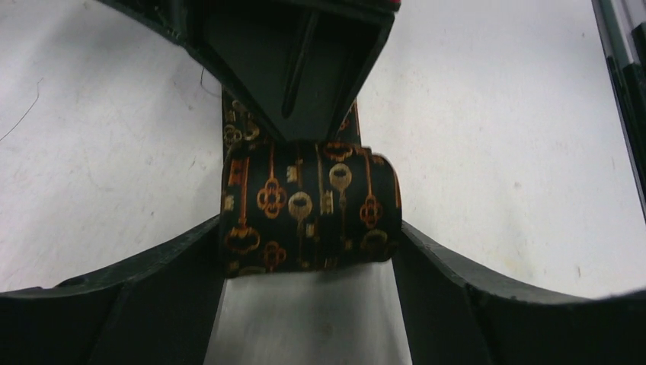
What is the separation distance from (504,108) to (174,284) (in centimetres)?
23.2

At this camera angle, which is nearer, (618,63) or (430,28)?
(430,28)

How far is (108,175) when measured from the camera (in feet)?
0.50

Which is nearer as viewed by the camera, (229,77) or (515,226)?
(229,77)

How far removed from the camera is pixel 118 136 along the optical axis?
0.524 feet

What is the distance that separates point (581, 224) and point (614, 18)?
24.3cm

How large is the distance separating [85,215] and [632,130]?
1.181 feet

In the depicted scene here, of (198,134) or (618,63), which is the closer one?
(198,134)

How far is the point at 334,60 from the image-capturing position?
0.381 feet

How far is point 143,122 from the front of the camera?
166mm

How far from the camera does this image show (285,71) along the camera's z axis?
11.7 cm

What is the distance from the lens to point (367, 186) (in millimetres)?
117

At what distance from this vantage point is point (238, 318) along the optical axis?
0.14 m

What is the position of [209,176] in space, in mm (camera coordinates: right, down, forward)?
(-55, -5, 161)

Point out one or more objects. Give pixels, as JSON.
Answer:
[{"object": "tie", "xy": [308, 207]}]

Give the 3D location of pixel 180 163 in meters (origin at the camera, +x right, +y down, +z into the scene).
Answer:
(-0.069, -0.012, 0.161)

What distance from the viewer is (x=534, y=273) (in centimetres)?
17.8

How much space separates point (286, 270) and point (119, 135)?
110 millimetres
